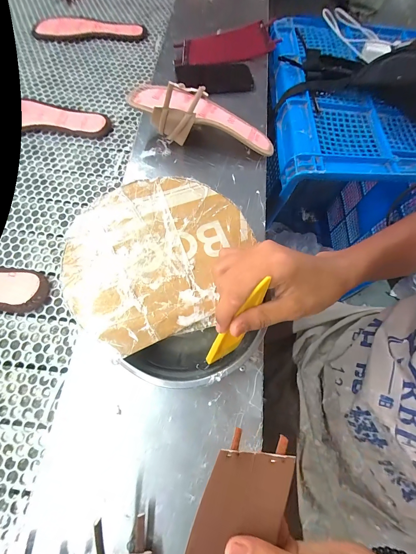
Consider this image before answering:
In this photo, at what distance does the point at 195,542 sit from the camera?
170mm

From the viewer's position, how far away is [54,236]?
402mm

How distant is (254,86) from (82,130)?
35.1cm

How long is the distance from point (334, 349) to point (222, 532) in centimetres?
32.5

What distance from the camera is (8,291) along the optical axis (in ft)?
1.166

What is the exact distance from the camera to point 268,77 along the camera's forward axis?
56.4 cm

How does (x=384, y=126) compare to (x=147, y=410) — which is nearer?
(x=147, y=410)

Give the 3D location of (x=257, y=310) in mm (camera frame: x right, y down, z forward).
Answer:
(43, 29, 217)

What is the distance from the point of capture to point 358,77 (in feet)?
1.758

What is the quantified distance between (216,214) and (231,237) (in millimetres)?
35

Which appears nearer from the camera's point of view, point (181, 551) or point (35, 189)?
point (181, 551)

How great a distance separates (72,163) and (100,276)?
0.296 meters

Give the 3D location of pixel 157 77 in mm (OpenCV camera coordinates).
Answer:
(-109, -433, 542)

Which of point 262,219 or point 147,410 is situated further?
point 262,219

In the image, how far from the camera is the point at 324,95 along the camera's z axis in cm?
53.4

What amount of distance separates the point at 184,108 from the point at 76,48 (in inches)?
14.90

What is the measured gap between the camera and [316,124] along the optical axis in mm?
516

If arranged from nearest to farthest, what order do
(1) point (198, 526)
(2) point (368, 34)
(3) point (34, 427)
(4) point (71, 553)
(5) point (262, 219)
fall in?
1. (1) point (198, 526)
2. (4) point (71, 553)
3. (3) point (34, 427)
4. (5) point (262, 219)
5. (2) point (368, 34)

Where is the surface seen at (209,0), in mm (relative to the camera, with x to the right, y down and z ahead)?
(4, -695, 630)

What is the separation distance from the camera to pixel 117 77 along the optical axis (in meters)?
0.546

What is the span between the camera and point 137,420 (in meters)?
0.294

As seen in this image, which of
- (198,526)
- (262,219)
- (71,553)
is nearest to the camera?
(198,526)

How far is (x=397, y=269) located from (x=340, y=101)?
430mm
